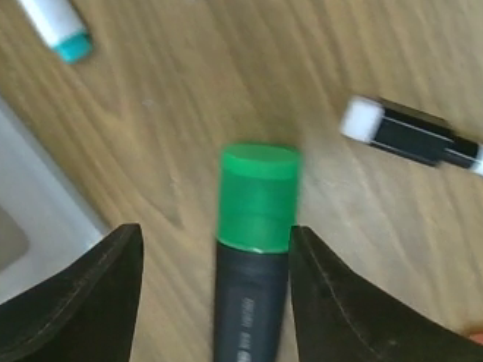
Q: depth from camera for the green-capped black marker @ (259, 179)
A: 17.8 centimeters
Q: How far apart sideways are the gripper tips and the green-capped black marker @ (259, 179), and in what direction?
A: right: 1.3 centimeters
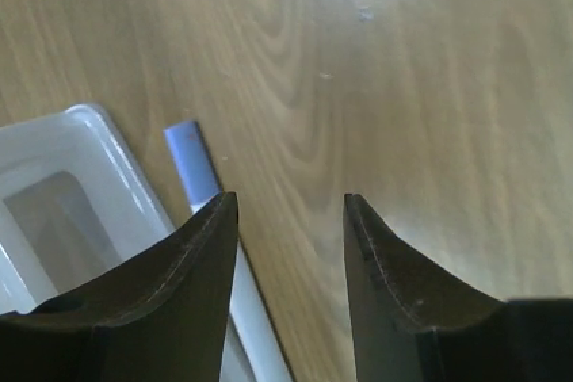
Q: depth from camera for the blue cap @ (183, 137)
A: 19.8 centimeters
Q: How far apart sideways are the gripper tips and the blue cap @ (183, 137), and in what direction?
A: left: 4.2 centimeters
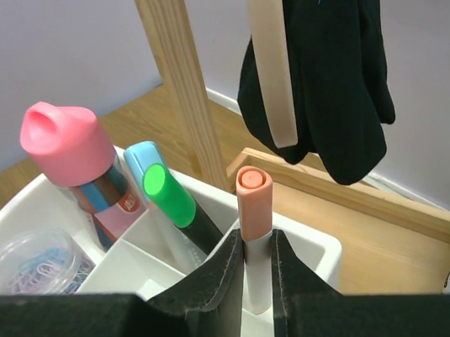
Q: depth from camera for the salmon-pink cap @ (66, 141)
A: 17.6 centimeters
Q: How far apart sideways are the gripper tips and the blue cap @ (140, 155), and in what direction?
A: left: 8.0 centimeters
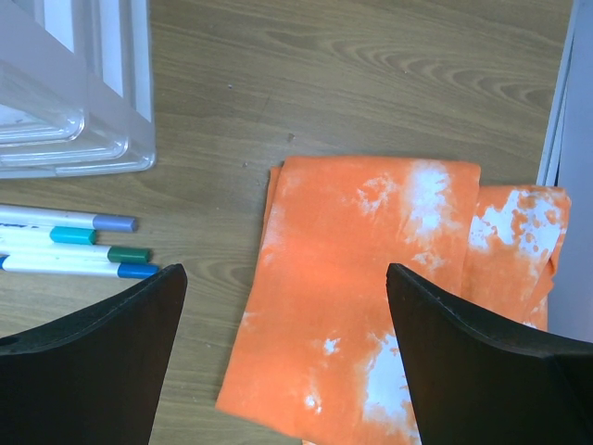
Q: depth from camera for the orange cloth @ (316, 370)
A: 30.8 centimeters
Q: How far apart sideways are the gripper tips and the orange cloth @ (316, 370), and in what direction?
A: right: 2.1 centimeters
